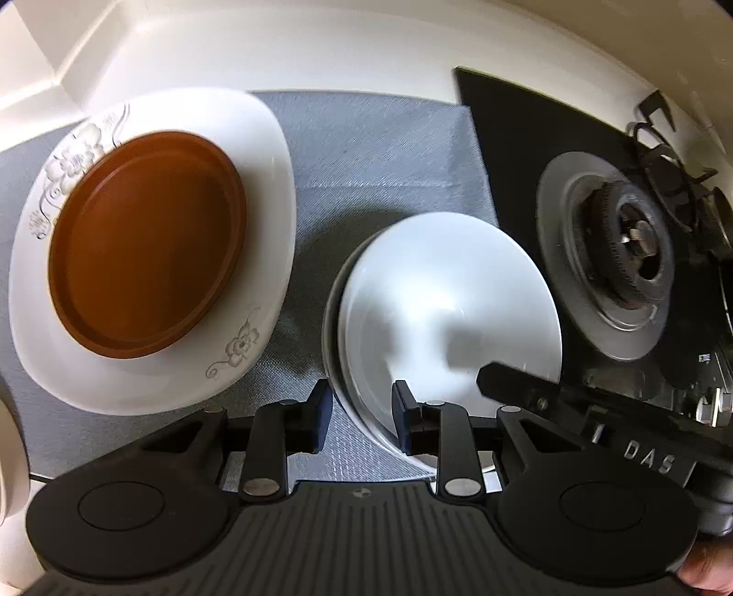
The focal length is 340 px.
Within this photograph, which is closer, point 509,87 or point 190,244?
point 190,244

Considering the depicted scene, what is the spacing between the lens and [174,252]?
0.183 meters

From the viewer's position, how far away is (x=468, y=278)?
166 millimetres

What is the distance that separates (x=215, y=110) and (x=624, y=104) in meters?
0.509

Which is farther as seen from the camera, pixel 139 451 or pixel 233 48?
pixel 233 48

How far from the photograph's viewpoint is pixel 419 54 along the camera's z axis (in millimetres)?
257

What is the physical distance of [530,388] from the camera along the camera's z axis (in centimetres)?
14.0

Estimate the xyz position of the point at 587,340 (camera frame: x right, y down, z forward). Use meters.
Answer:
(0.179, 0.027, 0.230)

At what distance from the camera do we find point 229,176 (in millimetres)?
183

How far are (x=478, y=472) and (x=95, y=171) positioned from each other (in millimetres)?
269

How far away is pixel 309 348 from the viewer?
197mm

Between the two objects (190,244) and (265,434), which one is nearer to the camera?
(265,434)

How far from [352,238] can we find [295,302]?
0.175ft

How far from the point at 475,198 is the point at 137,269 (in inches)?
9.07

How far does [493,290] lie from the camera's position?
0.166 m

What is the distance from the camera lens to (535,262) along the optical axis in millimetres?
231

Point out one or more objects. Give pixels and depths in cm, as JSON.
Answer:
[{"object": "gas burner", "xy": [631, 239], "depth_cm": 21.6}, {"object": "grey mat", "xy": [376, 151], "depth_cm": 22.3}, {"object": "white bowl", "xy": [439, 298], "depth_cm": 17.0}, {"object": "white flowered plate", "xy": [257, 151], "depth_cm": 18.2}, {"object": "brown plate", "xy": [146, 256], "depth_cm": 18.0}, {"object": "white wall", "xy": [274, 41], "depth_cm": 23.8}]

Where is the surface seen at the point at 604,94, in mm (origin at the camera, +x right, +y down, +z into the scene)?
(325, -284, 304)
